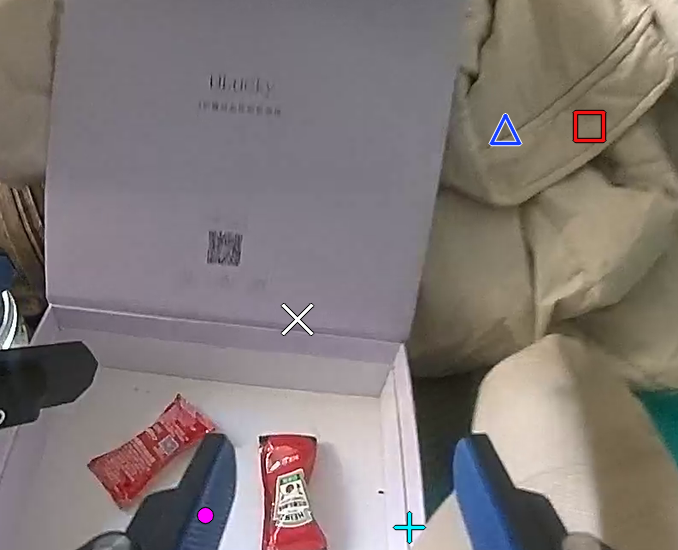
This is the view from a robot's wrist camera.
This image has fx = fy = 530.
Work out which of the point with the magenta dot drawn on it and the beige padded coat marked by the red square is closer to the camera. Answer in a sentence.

The nearer one is the point with the magenta dot drawn on it.

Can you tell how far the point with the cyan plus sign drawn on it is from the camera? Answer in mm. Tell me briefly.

About 239 mm.

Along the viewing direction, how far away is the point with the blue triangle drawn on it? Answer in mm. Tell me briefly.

321 mm or so.

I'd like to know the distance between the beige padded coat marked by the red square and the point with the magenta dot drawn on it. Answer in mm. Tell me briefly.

Approximately 343 mm.

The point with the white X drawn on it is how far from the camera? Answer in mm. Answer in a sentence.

It's roughly 298 mm from the lens.

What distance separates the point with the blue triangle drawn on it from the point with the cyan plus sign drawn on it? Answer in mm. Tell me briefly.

246 mm

